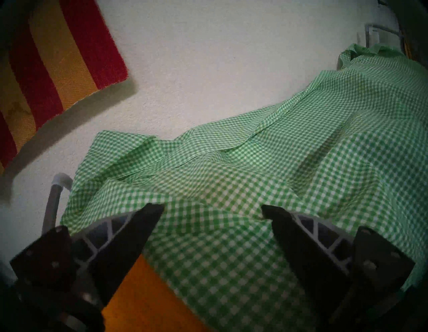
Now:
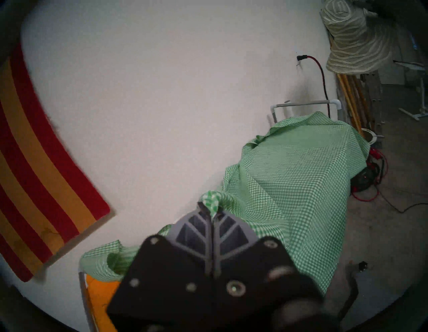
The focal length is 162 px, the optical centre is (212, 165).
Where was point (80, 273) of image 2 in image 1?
[54, 188]
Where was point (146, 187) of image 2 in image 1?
[196, 56]
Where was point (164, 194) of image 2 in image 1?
[221, 78]
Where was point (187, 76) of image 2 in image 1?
out of view
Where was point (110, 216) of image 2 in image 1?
[126, 94]
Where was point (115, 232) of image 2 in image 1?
[131, 125]
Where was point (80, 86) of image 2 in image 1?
out of view
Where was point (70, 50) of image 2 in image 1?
out of view
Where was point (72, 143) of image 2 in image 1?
out of view
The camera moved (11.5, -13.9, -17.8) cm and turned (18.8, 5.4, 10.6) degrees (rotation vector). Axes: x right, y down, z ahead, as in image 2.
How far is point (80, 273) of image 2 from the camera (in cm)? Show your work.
In image 1: (54, 188)
Lens distortion: too large to triangulate
Depth ~ 29.8 cm
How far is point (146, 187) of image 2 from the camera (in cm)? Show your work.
In image 1: (196, 56)
Lens distortion: too large to triangulate
Depth ~ 45.2 cm
